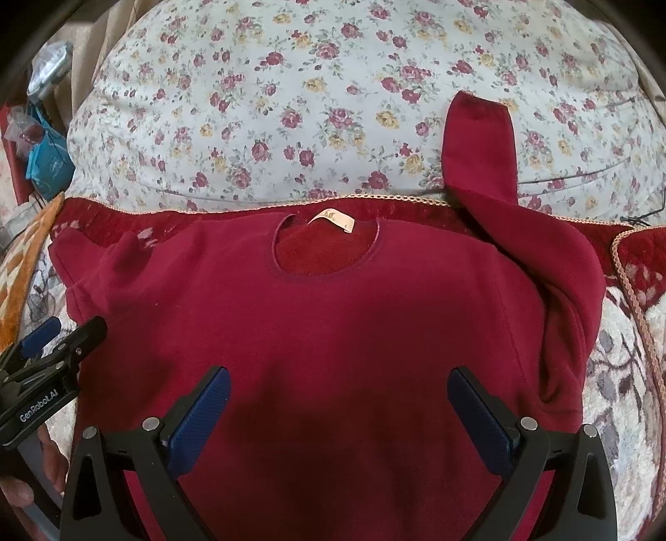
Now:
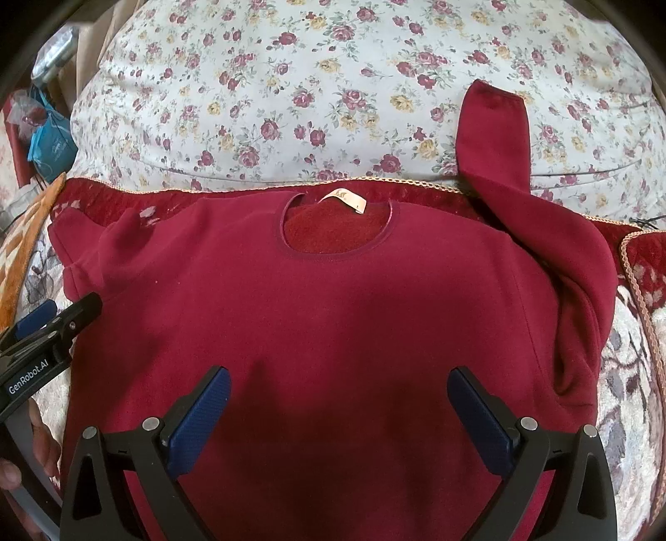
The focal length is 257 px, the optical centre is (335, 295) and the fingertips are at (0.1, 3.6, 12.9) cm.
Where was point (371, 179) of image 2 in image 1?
[360, 197]
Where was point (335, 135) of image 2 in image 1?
[323, 154]
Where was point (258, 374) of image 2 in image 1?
[255, 389]
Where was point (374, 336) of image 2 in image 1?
[362, 352]
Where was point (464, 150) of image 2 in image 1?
[450, 164]
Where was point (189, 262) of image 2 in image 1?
[187, 285]
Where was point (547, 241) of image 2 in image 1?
[534, 250]
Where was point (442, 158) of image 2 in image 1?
[429, 172]
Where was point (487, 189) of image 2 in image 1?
[474, 202]
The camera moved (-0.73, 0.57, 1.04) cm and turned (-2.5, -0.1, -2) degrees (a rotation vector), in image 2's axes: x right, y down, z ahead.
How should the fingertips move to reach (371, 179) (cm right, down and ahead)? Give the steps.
Same point in image 1: (360, 197)
Lens distortion: small
Corrected for the turn = (360, 197) rotated by (2.5, 0.1, 2) degrees = (365, 185)
Parallax in x = 365 - 371 = -6 px, too small to triangulate
Depth by eye: about 28.6 cm
Right of the camera: about 4.4 cm
Down from the camera: about -13.9 cm
Offset = (right, down, depth) - fingertips = (4.4, -13.9, 28.6) - (0.1, 3.6, 12.9) = (4.3, -17.5, 15.7) cm
Between the fingers? no
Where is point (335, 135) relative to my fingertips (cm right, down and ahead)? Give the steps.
Same point in image 1: (323, 154)
Lens distortion: too large to triangulate
Depth by eye: about 26.5 cm
Right of the camera: about 0.0 cm
Down from the camera: about -19.2 cm
Offset = (right, down, depth) - fingertips = (0.0, -19.2, 26.5) - (0.1, 3.6, 12.9) = (-0.1, -22.8, 13.6) cm
Between the fingers? no
